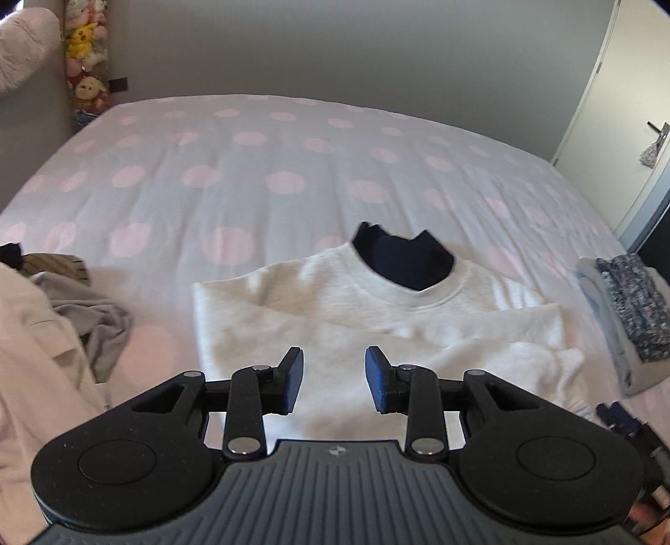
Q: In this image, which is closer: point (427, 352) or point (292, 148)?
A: Looks like point (427, 352).
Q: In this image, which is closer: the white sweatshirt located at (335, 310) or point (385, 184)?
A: Looks like the white sweatshirt located at (335, 310).
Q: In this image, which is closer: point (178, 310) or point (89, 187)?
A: Looks like point (178, 310).
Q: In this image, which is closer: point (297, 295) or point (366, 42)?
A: Looks like point (297, 295).
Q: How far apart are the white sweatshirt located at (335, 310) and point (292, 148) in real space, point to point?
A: Roughly 40 cm.
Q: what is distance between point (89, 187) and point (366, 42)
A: It's about 151 cm.
